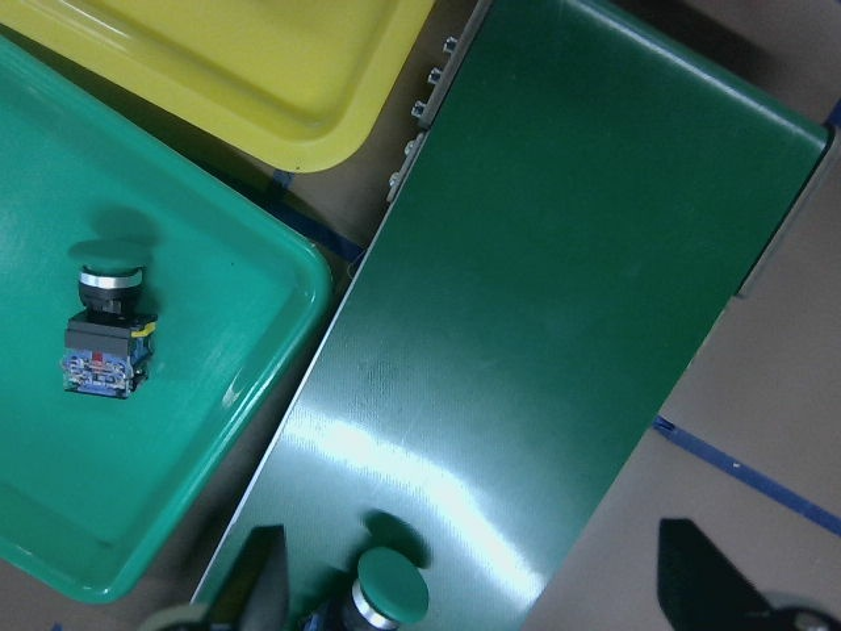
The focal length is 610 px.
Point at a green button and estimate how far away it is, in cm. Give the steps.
Pixel: (392, 584)
Edge pixels: (372, 606), (413, 565)
Size in pixels = √((413 − 372)² + (606 − 565)²) = 58 px
Real size ≈ 2.6 cm
Distance = focal length × real size / size in pixels = 610 × 2.6 / 58 = 27.3 cm
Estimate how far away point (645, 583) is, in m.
0.377
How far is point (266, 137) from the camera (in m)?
0.291
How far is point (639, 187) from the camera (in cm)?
25.4
